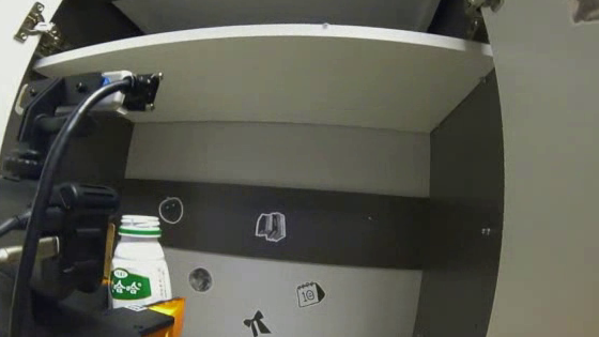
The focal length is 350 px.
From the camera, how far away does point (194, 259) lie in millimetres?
469

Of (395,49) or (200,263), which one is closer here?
(395,49)

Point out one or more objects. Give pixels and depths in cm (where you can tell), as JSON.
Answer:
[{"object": "cabinet", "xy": [272, 75], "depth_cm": 35.4}, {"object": "bottle", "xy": [139, 264]}]

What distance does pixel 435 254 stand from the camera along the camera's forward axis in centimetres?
38.8

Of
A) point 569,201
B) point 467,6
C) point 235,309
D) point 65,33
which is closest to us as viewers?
point 569,201

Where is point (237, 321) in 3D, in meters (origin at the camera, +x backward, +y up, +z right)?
(-0.443, -0.251, -0.091)

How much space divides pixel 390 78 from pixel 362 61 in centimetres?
4.3

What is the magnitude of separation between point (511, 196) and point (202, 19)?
51.5 cm

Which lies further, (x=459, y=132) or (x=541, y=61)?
(x=459, y=132)

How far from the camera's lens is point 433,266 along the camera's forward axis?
39.1cm

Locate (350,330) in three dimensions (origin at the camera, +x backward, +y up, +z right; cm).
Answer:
(-42.8, -25.8, 7.4)

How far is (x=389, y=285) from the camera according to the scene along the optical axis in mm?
436

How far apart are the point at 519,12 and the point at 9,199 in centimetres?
50.2

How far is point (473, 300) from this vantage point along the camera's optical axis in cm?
25.5

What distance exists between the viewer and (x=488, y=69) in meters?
0.27

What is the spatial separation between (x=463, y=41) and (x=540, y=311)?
247mm

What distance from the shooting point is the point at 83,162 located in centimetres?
41.6

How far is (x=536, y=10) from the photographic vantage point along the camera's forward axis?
15.3 cm
